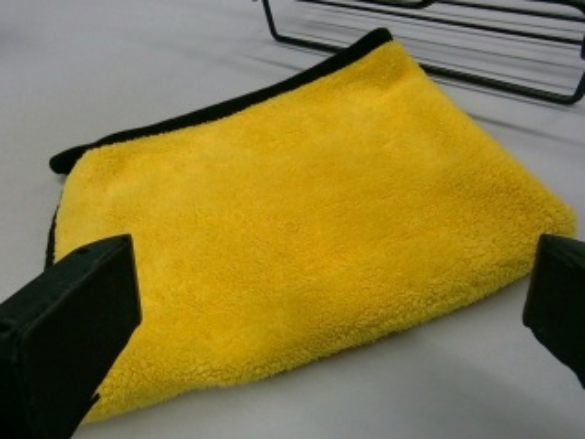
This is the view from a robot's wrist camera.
Between pixel (492,41) and pixel (474,191), the one that lies farther from the camera is pixel (492,41).
Between pixel (28,57) and pixel (309,299), the one that lies farther from the camera is pixel (28,57).
Between pixel (231,42) and pixel (30,214), the one that lies farther from the camera is pixel (231,42).
The straight-line distance between pixel (30,214) and pixel (492,41) is 29 cm.
The distance from the camera to pixel (302,333) is 14 cm.
The distance from pixel (302,333) to pixel (28,57) is 38 cm.
Between pixel (309,299) and pixel (231,42), the distance is 23 cm.
